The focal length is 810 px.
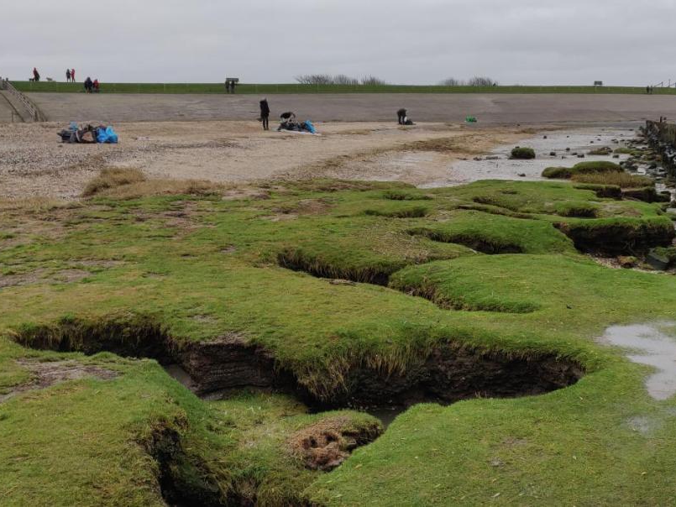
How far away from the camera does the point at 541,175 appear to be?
91.9 ft

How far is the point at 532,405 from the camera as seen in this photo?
6.43m

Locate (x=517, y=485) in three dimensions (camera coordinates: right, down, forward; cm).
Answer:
(118, 153, 529)

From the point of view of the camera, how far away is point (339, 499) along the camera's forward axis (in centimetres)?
537

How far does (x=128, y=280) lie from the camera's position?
10120mm

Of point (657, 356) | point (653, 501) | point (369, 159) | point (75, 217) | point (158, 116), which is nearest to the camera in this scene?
point (653, 501)

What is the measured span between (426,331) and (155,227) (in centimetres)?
725

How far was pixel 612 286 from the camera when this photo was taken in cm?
997

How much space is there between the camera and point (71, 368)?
7323 mm

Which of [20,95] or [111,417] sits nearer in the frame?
[111,417]

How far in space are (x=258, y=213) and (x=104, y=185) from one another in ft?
20.3

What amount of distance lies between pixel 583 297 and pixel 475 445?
409cm

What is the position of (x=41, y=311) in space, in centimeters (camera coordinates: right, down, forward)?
(-309, 61, 881)

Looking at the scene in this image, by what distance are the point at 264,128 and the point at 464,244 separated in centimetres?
3581

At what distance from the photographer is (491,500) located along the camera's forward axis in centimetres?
515

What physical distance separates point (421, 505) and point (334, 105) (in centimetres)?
7228

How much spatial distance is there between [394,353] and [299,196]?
10.9 meters

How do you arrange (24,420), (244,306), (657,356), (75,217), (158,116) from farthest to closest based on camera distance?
(158,116), (75,217), (244,306), (657,356), (24,420)

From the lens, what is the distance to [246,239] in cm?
1267

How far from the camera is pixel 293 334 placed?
7981 mm

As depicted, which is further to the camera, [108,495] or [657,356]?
[657,356]

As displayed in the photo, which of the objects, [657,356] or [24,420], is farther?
[657,356]

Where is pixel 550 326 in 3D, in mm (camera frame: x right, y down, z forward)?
(2185, 748, 8230)
